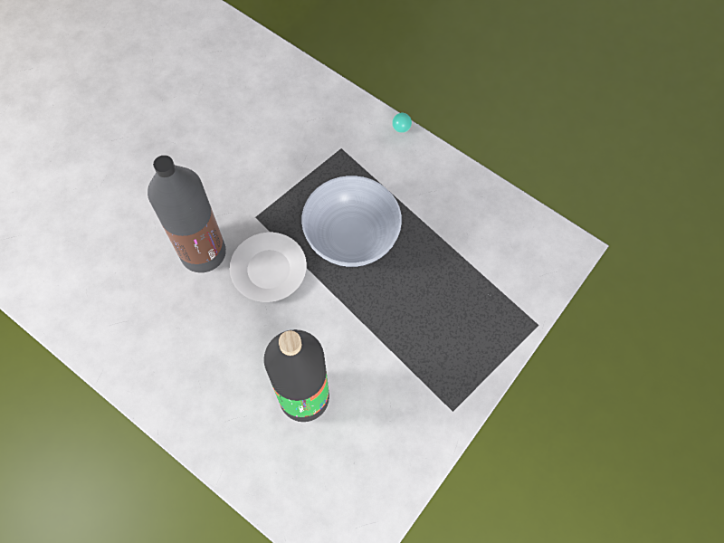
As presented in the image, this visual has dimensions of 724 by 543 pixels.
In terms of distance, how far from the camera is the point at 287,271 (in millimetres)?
1350

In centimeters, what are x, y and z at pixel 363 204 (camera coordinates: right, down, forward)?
(0.3, -13.1, 139.4)

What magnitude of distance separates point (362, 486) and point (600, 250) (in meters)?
0.632

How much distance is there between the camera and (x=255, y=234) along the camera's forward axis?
1.366m

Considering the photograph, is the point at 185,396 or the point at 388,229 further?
the point at 388,229

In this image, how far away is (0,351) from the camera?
7.439 ft

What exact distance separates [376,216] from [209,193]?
0.335 m

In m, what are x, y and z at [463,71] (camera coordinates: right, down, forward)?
(0.385, -0.756, 2.727)

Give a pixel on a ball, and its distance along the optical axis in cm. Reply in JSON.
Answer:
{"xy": [402, 122], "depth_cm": 144.8}

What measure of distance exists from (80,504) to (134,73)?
1.271 metres

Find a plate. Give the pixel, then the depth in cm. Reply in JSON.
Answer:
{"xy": [268, 267], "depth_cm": 135.2}

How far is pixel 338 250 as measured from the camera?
1367 millimetres

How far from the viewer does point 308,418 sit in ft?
4.002

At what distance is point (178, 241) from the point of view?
1231 mm

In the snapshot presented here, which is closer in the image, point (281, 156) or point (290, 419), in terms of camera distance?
point (290, 419)

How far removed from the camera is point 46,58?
1549mm

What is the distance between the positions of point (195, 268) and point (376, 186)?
37.2 cm

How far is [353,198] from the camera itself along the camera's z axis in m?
1.393
